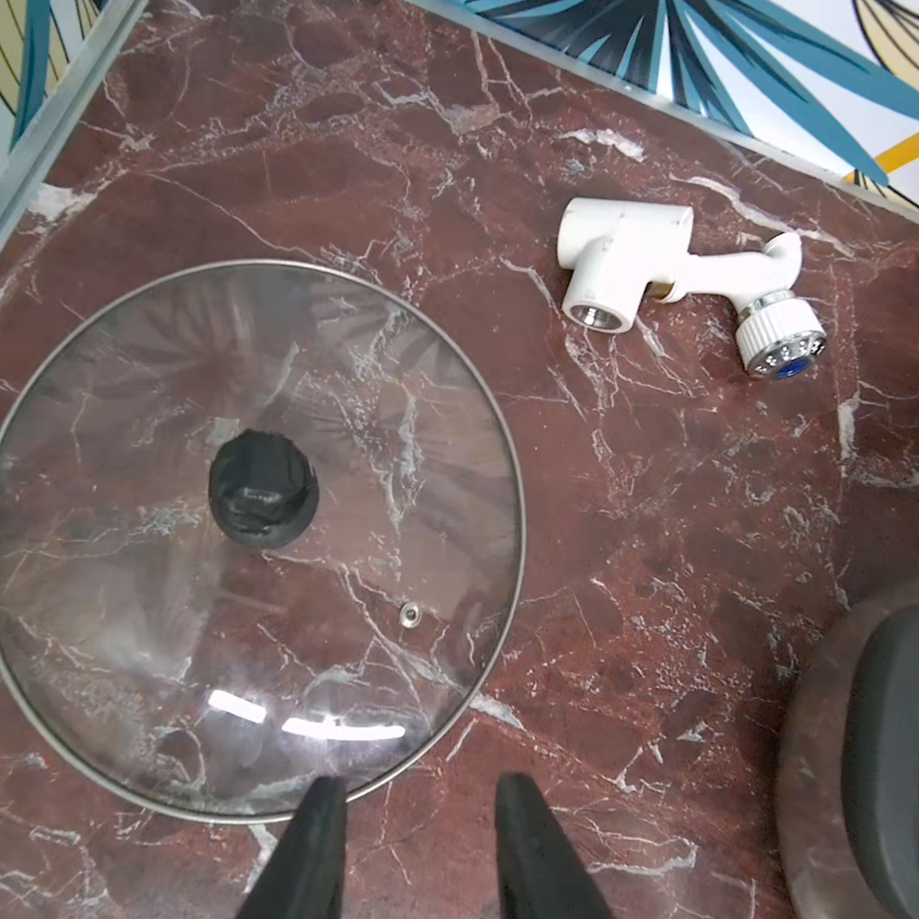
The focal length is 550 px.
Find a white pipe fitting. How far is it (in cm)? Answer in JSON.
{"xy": [630, 259], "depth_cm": 27.4}
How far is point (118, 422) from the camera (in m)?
0.259
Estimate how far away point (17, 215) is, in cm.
27.8
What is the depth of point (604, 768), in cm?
25.9
